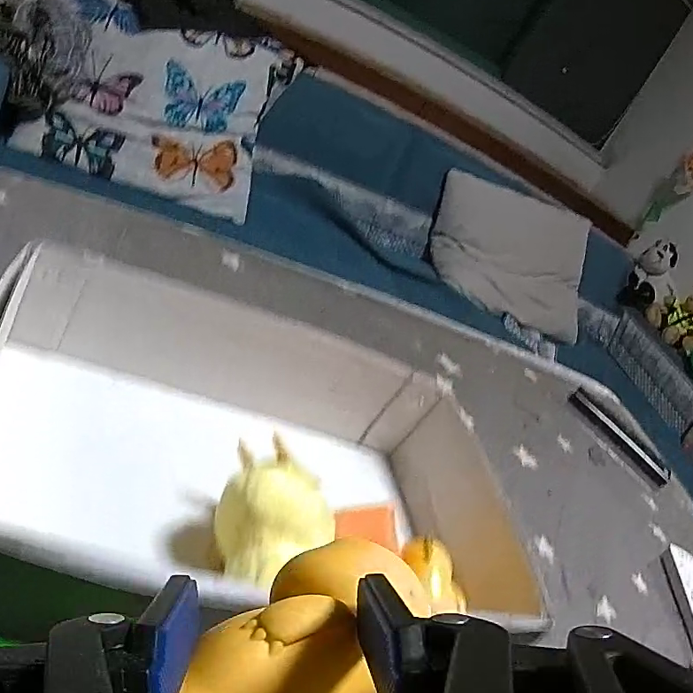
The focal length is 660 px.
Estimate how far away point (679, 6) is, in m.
2.276
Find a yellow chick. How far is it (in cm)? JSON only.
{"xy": [272, 512], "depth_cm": 28.0}
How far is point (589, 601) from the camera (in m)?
0.454
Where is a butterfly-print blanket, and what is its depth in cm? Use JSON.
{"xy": [164, 112], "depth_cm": 143.3}
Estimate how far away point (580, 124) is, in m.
2.705
